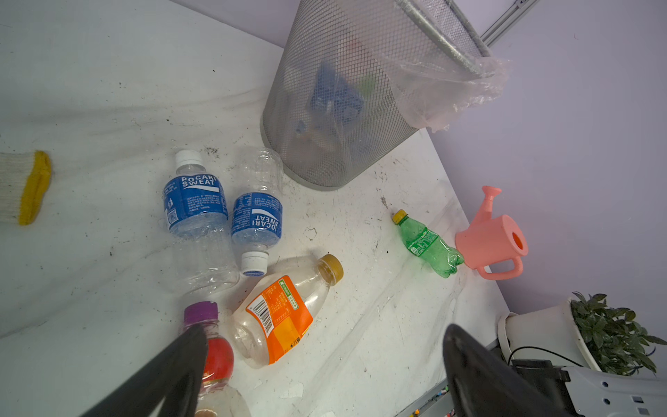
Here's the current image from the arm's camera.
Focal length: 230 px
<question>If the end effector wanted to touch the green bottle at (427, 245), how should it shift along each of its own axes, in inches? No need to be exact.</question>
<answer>right 8 in / down 8 in / forward 13 in</answer>
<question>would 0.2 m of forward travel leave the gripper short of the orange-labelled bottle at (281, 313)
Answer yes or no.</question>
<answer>no</answer>
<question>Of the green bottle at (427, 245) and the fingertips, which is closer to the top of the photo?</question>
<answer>the green bottle at (427, 245)</answer>
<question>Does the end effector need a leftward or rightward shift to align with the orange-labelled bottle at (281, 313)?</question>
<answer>left</answer>
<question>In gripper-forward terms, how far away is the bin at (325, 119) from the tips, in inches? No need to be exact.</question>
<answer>about 11 in</answer>
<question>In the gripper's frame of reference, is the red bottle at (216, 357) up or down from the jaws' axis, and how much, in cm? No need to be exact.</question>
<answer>down 13 cm</answer>
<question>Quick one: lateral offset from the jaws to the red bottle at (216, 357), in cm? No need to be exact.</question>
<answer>left 10 cm</answer>
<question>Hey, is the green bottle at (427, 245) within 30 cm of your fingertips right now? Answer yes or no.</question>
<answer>no</answer>
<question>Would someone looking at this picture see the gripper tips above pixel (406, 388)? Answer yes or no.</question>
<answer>yes</answer>
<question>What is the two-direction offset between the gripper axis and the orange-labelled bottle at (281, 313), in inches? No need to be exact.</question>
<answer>left 2 in / down 6 in</answer>
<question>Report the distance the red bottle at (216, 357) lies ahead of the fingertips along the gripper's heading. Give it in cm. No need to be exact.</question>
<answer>about 8 cm</answer>
